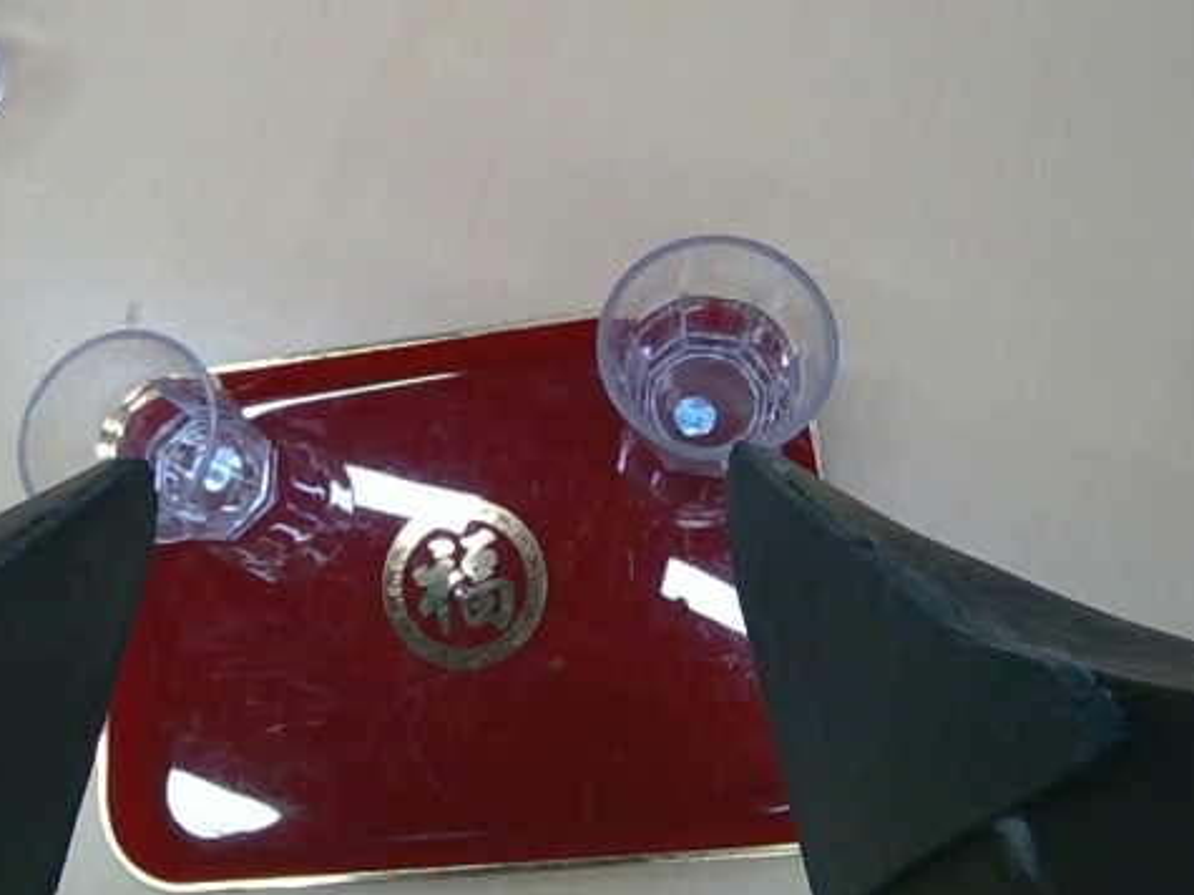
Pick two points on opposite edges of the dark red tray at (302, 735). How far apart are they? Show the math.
True span: about 16.8 cm
Edge pixels: (413, 342), (451, 869)
Span in the image = sqrt((451 - 413)^2 + (869 - 342)^2) = 528 px
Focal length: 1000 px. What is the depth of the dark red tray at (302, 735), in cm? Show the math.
Distance = focal length * true span / span in the image = 1000 * 16.8 / 528 = 31.8 cm
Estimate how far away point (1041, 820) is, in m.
0.067
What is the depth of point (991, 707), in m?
0.073
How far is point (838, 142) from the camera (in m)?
0.357
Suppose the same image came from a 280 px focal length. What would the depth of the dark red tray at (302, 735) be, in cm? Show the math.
Distance = focal length * true span / span in the image = 280 * 16.8 / 528 = 8.9 cm
